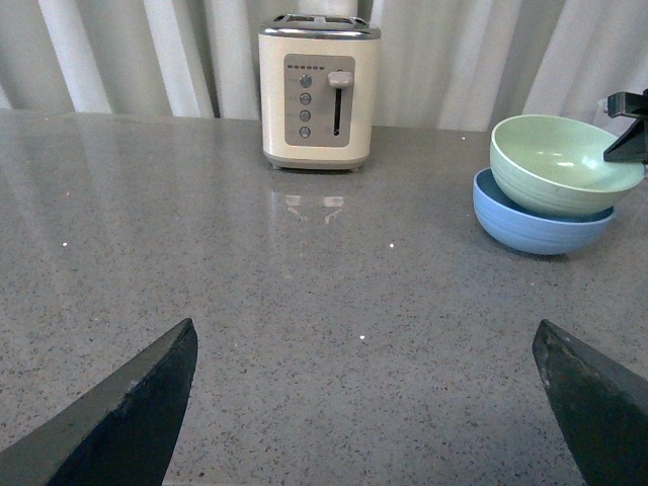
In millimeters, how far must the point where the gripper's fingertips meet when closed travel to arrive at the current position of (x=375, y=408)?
170

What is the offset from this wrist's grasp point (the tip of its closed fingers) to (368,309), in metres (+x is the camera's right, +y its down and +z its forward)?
(0.028, 0.028, 0.231)

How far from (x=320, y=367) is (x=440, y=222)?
25.6cm

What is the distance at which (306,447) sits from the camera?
229mm

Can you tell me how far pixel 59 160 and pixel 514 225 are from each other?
617mm

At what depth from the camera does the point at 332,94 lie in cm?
49.3

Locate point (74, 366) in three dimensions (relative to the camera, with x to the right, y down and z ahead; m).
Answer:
(-0.169, 0.079, 0.271)

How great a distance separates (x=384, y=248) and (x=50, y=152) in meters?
0.546

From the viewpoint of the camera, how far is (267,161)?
61.0cm

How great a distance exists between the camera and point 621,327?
324 mm

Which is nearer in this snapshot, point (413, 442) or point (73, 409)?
point (73, 409)

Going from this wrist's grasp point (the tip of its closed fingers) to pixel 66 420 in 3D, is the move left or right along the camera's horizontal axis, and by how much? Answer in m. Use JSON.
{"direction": "left", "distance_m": 0.051}

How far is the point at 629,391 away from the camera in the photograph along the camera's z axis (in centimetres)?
7.4

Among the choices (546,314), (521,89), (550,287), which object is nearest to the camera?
(546,314)

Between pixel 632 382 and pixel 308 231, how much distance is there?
0.371m

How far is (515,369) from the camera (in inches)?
11.15

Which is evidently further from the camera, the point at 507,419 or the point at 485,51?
the point at 485,51

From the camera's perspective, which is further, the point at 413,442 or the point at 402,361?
the point at 402,361

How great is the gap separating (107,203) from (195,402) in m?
0.327

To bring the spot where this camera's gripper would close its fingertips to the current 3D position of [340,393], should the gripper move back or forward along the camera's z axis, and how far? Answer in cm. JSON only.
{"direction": "forward", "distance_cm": 15.9}

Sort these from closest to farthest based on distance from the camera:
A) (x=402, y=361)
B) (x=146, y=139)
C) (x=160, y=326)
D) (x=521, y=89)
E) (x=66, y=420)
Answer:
(x=66, y=420) → (x=402, y=361) → (x=160, y=326) → (x=146, y=139) → (x=521, y=89)

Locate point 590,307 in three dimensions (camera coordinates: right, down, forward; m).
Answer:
(0.230, 0.050, 0.344)

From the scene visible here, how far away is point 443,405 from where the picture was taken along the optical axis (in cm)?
25.5

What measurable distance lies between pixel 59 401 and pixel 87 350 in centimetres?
4.2

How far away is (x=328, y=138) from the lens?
0.525 metres

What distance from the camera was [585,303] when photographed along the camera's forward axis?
1.141ft

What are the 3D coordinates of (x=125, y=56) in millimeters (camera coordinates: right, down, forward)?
(-374, -363, 754)
